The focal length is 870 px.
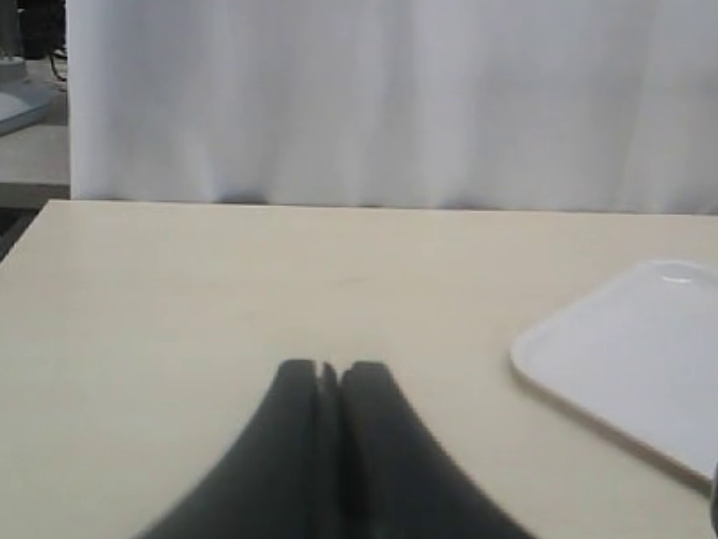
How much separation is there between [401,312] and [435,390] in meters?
0.089

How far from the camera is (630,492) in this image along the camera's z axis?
1.407 feet

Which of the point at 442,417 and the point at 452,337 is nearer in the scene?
the point at 442,417

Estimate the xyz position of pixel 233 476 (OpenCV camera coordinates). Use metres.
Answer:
(-0.012, 0.020, 0.084)

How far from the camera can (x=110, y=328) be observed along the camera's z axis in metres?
0.555

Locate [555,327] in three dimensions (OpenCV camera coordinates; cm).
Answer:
(12.5, 3.6, 55.8)

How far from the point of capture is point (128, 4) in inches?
25.62

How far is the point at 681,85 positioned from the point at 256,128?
1.087 ft

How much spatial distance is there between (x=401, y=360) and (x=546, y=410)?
0.091 m

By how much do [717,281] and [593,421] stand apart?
19.8cm

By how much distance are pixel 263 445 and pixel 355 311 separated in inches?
19.25

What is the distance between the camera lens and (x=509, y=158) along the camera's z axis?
27.75 inches

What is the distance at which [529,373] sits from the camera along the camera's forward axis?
50.8 cm

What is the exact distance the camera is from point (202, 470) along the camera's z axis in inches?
17.24

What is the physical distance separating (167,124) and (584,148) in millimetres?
336

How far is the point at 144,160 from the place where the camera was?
0.719 meters

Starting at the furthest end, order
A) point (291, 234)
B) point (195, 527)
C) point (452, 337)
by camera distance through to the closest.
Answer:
1. point (291, 234)
2. point (452, 337)
3. point (195, 527)

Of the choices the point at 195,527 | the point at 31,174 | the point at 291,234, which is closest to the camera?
the point at 195,527

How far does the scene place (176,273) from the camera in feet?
2.048

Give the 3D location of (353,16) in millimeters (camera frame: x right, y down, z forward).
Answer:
(-4, -190, 649)

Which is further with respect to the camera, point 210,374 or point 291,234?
point 291,234

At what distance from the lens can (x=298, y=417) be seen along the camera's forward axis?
97 mm

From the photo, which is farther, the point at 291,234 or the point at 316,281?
the point at 291,234
